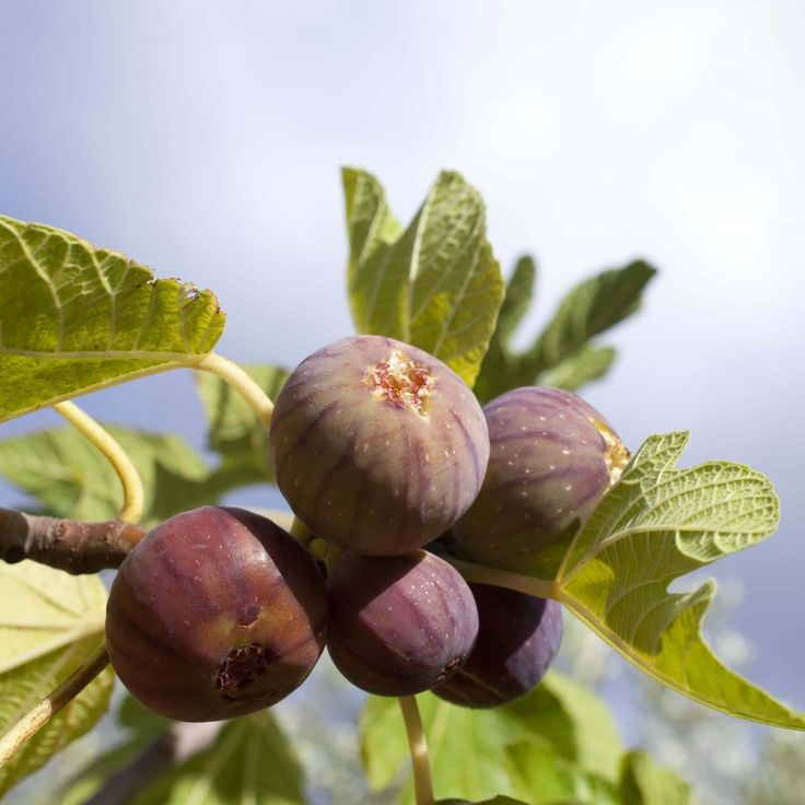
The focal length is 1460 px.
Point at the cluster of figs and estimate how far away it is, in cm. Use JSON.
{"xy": [377, 537], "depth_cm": 30.6}
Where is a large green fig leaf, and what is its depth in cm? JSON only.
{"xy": [663, 552], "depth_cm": 33.1}
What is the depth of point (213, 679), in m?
0.293
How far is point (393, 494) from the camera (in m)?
0.299
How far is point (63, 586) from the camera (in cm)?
39.9
